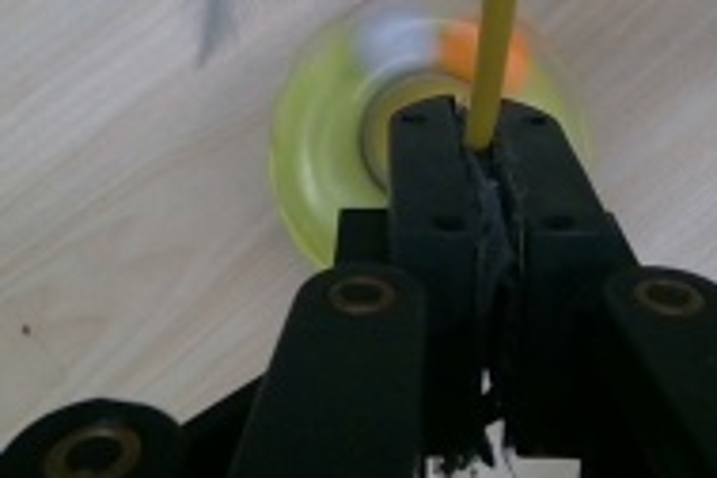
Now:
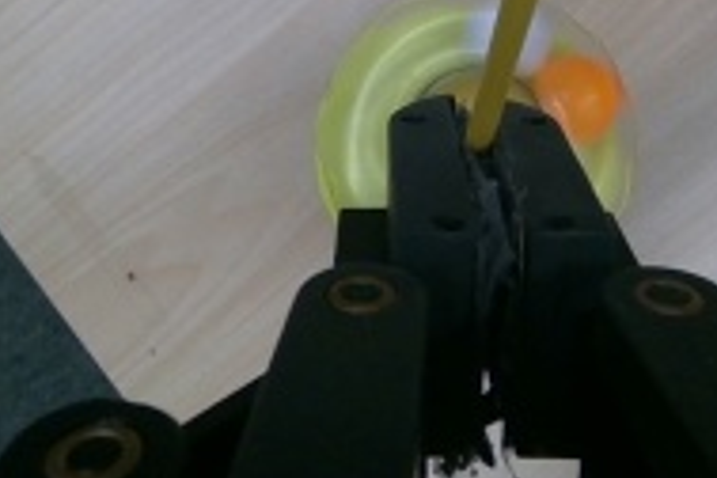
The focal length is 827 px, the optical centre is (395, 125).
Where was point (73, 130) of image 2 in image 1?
out of view
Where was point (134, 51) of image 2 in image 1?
[36, 74]
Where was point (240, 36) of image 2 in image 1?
[156, 60]
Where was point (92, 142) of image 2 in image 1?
out of view
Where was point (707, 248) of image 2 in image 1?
hidden
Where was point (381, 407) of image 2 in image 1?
on the gripper
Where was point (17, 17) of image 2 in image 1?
out of view
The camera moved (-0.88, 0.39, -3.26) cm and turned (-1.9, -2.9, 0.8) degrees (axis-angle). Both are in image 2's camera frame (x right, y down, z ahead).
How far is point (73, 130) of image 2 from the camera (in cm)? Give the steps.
Match in image 1: out of view, so can't triangulate
Depth by eye ≈ 33.8 cm
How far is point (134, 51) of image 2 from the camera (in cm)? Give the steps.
Match in image 1: (36, 74)
Lens distortion: small
Without the rotation = (36, 74) rotated by (1.9, 2.9, -0.8) degrees = (83, 52)
Disparity in x = 83 - 134 = -51 px
Pixels from centre = 83 - 395 = -312 px
Depth = (focal length · move right - pixels from centre · move ahead) / disparity = (827 · (-0.88) - (-312) · (-3.26)) / (-51) = (-727.76 - 1017.12) / (-51) = -1744.88 / (-51) = 34.2 cm
